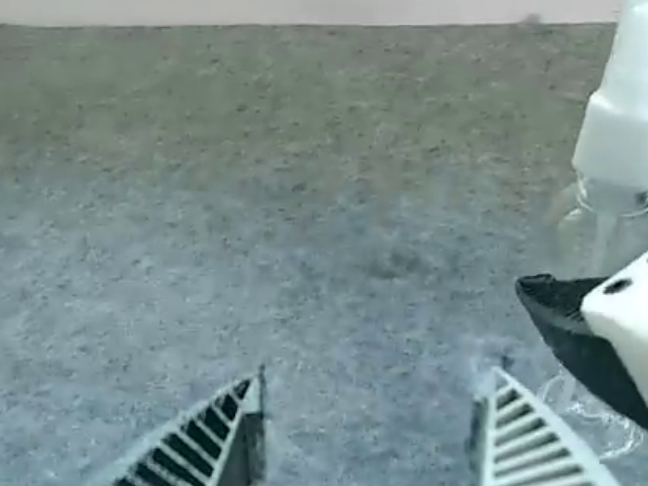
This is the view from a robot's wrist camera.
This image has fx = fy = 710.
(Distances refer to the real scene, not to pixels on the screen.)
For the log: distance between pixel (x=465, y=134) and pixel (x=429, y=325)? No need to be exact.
13 cm

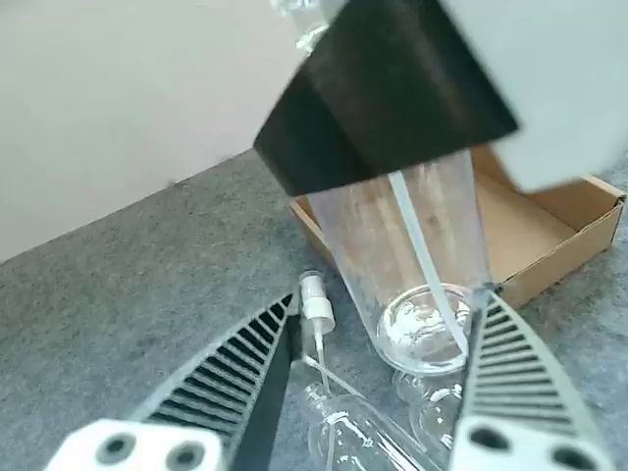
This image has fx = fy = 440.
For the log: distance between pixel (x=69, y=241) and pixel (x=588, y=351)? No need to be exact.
46 cm

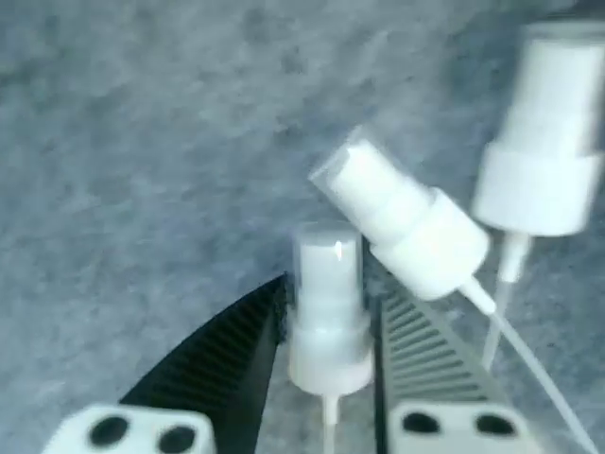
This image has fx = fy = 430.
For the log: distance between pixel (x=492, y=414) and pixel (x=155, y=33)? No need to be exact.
11 cm

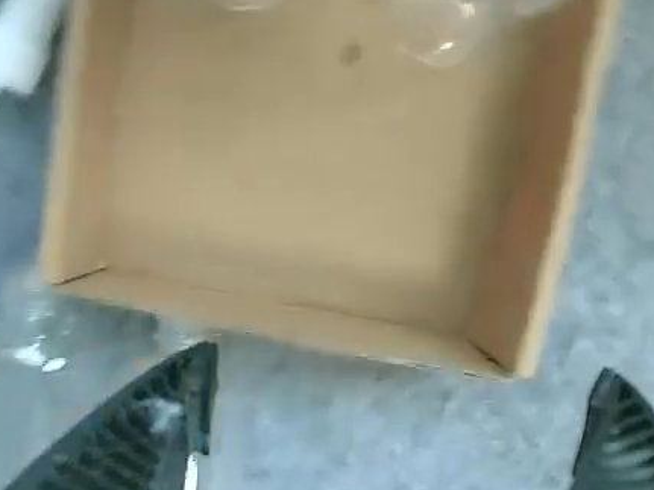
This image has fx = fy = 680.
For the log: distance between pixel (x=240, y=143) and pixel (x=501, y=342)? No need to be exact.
11 cm

